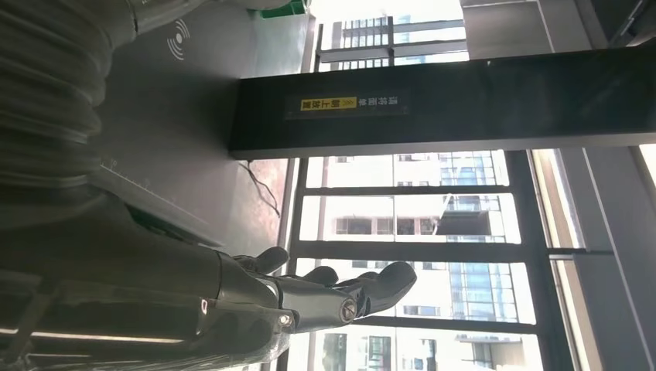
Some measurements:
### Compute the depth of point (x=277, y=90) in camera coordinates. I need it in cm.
57.6 cm

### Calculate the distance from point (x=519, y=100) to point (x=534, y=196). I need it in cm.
304.0 cm

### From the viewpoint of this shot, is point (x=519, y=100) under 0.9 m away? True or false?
true

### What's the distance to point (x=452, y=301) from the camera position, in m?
3.008 m

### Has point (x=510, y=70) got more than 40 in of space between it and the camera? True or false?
false

